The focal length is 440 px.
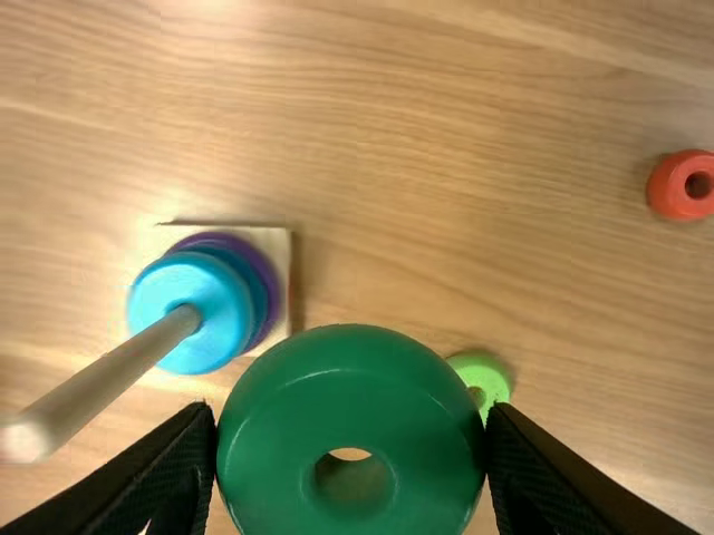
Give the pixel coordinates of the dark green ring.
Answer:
[351, 391]

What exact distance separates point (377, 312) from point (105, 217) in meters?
0.19

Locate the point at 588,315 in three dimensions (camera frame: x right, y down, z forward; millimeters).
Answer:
(163, 32, 294)

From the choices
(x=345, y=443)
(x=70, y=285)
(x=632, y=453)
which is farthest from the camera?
(x=632, y=453)

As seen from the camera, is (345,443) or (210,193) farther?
(210,193)

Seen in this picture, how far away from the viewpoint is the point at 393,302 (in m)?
0.29

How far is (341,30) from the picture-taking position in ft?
0.85

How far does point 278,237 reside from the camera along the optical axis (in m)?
0.27

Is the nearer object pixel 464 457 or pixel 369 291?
pixel 464 457

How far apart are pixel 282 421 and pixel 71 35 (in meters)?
0.29

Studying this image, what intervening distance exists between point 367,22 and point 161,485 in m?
0.27

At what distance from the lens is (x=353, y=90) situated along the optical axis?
267 millimetres

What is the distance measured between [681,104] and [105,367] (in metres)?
0.34

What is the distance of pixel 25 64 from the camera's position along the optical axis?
264 mm

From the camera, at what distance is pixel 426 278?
289 mm

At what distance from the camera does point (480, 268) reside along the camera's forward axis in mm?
288

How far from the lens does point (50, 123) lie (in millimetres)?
271

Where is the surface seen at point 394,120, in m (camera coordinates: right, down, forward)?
(0.028, -0.093, 0.270)
